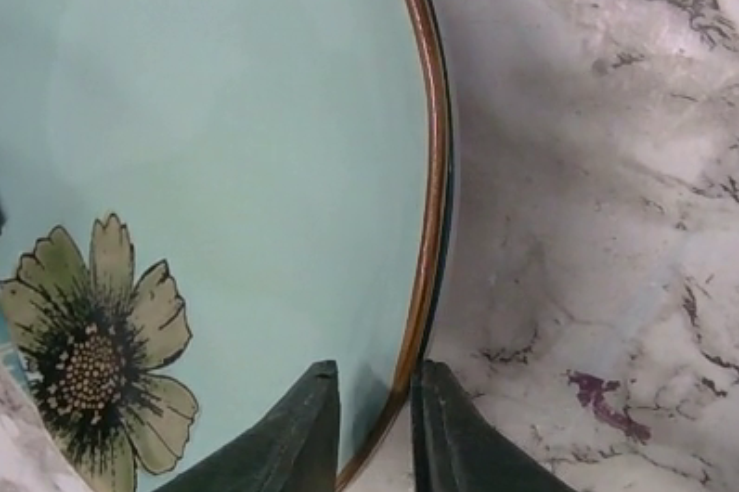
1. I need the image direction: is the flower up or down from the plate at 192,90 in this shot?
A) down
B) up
A
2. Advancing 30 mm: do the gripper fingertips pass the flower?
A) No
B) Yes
A
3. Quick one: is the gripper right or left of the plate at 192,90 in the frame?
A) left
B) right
B
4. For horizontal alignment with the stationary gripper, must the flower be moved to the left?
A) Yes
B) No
B
